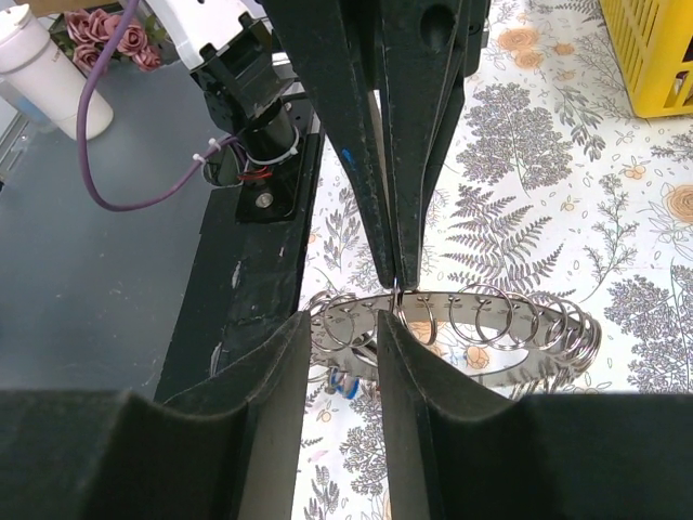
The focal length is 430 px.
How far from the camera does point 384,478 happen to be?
0.989 feet

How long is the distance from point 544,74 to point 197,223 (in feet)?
1.374

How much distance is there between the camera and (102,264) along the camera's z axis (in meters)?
0.491

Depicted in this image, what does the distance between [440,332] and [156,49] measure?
0.639 meters

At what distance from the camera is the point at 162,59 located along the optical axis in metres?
0.687

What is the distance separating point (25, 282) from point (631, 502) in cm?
63.4

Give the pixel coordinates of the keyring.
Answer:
(488, 323)

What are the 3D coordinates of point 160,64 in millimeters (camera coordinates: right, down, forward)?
(-304, -327, 689)

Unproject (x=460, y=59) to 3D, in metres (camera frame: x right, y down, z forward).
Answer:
(0.031, -0.056, 0.115)

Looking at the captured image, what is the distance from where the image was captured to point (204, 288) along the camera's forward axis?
431mm

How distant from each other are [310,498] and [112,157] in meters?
0.532

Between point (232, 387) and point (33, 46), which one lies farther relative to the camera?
point (33, 46)

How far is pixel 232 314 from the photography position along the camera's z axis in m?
0.407

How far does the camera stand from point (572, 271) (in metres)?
0.342

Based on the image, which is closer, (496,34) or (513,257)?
(513,257)

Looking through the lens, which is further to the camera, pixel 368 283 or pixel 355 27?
pixel 368 283

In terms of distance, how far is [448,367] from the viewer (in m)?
0.093

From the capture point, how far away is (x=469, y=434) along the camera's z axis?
0.146 feet
